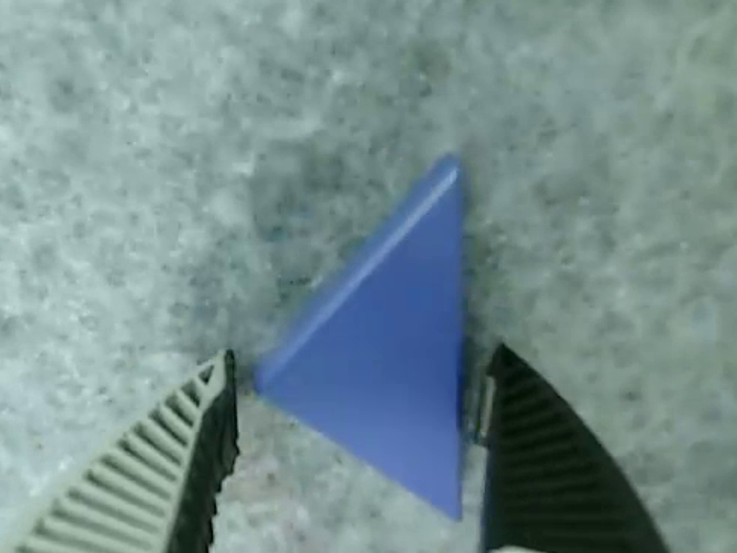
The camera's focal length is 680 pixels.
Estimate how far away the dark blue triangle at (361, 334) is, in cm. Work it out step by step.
Real size ≈ 3.0 cm
Opposite edges: (285, 333), (466, 337)
Apparent size = √((466 − 285)² + (337 − 333)²) = 181 px
Depth = focal length × real size / apparent size = 680 × 3.0 / 181 = 11.3 cm
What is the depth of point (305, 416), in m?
0.12
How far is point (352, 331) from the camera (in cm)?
11.0
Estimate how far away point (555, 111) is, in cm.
10.5
